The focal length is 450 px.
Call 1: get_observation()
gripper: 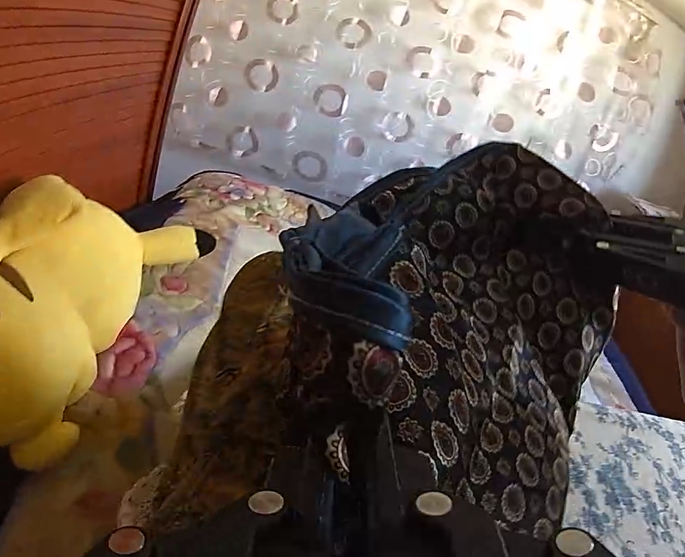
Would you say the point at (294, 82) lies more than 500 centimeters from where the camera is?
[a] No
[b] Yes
[a] No
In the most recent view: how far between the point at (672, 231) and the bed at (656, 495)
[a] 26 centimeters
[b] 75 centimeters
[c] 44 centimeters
[a] 26 centimeters
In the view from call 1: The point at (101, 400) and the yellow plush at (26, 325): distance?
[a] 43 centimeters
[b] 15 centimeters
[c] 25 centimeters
[b] 15 centimeters
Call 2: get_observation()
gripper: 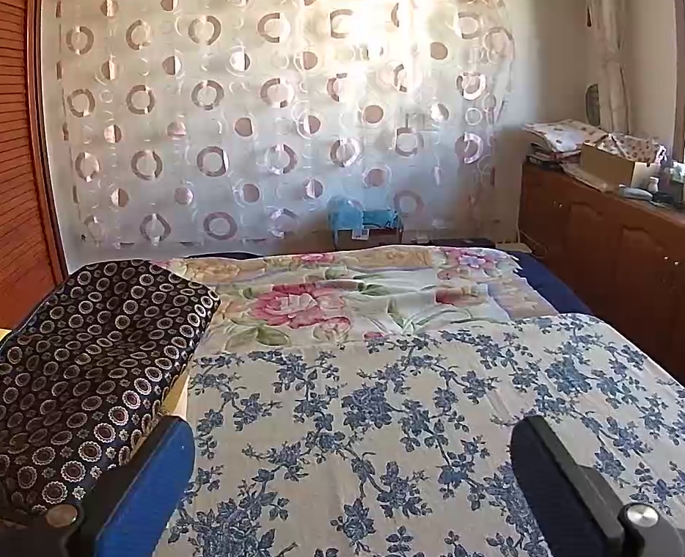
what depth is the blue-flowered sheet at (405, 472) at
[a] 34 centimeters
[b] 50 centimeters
[a] 34 centimeters
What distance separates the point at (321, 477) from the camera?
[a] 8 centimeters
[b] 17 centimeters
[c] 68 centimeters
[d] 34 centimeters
[d] 34 centimeters
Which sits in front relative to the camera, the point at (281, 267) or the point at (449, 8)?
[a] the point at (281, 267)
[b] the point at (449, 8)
[a] the point at (281, 267)
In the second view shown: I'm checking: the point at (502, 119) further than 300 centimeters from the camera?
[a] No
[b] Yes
[a] No
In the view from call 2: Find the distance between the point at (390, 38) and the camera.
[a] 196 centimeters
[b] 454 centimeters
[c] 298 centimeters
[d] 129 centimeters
[a] 196 centimeters
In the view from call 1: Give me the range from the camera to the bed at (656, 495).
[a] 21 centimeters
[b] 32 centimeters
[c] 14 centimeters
[b] 32 centimeters
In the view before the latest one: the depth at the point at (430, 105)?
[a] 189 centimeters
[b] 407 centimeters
[a] 189 centimeters
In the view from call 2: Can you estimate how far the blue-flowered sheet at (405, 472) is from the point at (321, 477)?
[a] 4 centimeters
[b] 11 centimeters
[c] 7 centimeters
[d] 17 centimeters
[c] 7 centimeters
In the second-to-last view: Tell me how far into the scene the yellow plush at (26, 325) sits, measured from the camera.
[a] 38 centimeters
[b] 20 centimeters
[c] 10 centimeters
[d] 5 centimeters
[a] 38 centimeters
